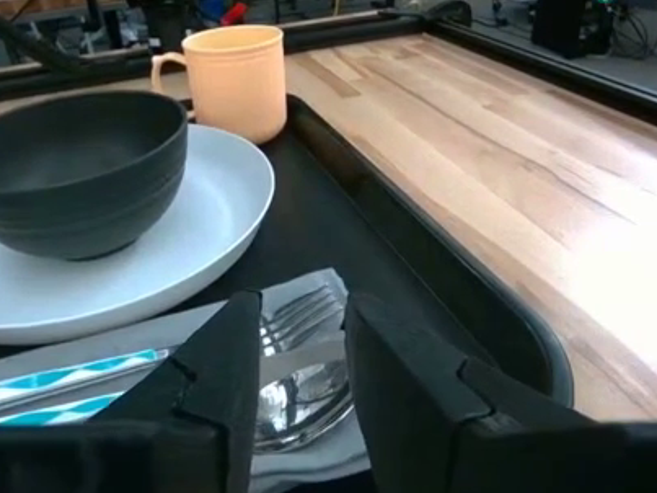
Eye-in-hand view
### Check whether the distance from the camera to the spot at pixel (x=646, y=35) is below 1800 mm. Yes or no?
no

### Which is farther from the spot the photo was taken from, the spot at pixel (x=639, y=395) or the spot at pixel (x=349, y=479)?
the spot at pixel (x=639, y=395)

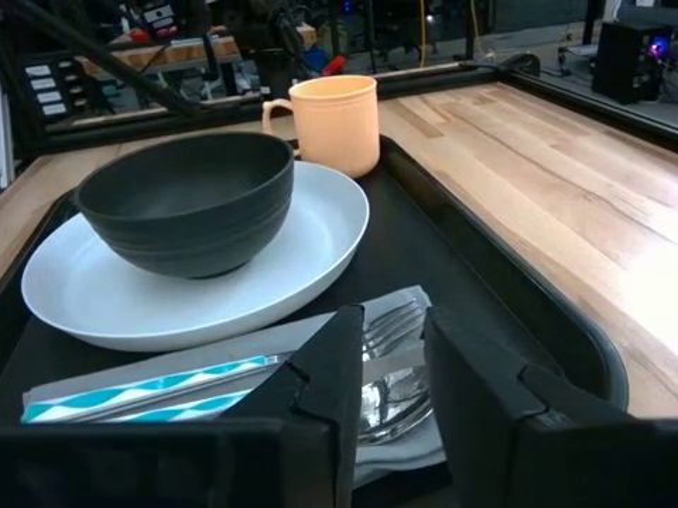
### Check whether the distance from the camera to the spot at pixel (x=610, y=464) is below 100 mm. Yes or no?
yes

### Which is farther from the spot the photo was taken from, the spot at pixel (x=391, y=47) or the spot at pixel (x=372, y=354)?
the spot at pixel (x=391, y=47)

